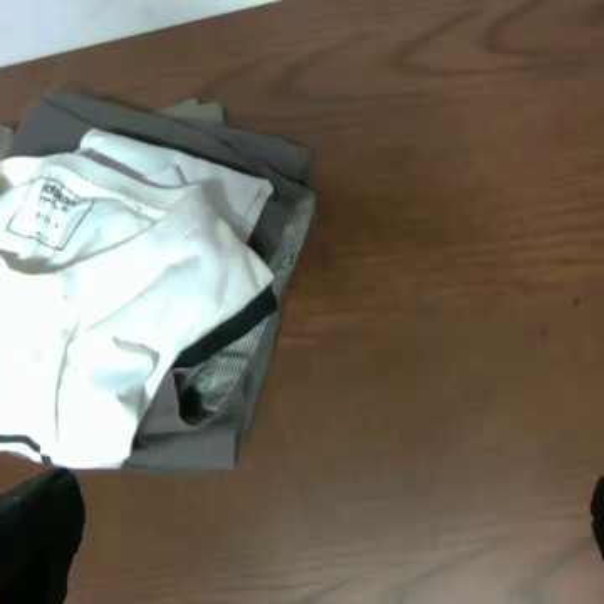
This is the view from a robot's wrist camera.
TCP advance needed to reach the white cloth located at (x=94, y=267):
227 mm
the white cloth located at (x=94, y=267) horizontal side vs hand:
left
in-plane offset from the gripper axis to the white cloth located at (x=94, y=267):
left: 145 mm, down: 51 mm
